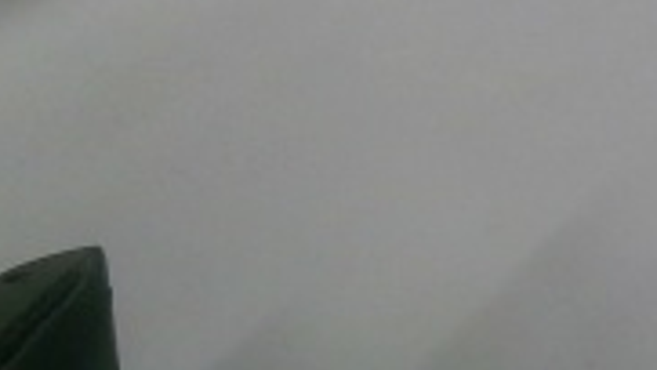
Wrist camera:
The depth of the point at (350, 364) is 5.0 in.
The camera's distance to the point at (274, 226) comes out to 5.5 in.
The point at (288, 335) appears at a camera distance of 5.1 in.
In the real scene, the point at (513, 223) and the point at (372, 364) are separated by 1.5 in, point to point.
